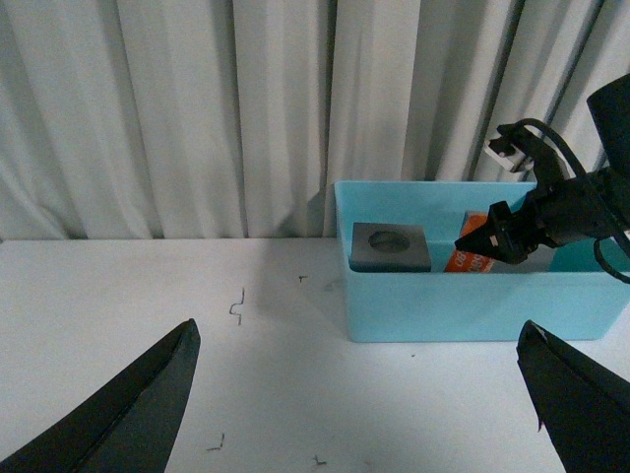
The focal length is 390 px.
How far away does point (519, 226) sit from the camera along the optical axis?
0.358m

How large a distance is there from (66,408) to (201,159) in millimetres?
342

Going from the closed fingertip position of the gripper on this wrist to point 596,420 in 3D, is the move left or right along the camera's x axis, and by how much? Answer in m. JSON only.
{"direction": "right", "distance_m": 0.046}

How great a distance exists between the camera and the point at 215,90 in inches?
19.97

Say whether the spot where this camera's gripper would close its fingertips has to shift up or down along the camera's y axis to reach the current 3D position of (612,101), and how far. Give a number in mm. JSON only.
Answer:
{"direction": "up", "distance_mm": 115}

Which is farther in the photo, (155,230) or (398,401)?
(155,230)

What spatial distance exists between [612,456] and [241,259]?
1.775 ft

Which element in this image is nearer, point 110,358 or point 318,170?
point 110,358

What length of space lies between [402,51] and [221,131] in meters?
0.256

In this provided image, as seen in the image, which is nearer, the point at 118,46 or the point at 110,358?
the point at 110,358

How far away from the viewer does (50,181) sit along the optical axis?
0.579 meters

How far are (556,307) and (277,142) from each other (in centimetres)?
39.4

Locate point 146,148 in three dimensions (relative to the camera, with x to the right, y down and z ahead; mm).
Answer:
(-234, -130, 543)

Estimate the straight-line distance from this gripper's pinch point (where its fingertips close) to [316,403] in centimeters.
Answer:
30.9

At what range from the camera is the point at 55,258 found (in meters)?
0.586

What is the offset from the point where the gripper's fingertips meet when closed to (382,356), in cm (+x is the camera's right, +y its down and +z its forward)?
(6.6, 10.4, 33.0)

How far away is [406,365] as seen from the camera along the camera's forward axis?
0.422 metres

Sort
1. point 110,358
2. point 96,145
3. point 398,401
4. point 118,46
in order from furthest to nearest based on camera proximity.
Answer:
1. point 96,145
2. point 118,46
3. point 110,358
4. point 398,401

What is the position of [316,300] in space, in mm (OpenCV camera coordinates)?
(2, 75, 512)

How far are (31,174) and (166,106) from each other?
240mm

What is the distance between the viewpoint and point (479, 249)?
1.300 feet

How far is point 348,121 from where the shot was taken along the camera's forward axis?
20.66 inches

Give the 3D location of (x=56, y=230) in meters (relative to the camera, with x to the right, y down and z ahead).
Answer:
(-0.412, -0.019, 0.621)

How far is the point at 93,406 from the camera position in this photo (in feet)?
0.227

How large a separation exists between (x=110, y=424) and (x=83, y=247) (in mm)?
640

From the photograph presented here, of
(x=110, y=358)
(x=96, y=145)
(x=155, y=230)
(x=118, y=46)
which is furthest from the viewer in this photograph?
(x=155, y=230)

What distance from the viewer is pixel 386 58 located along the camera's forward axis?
0.480 metres
